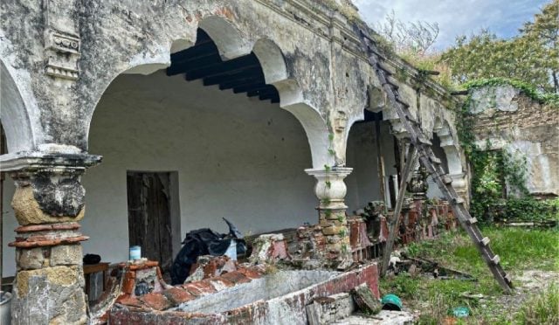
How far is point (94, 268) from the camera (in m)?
5.471
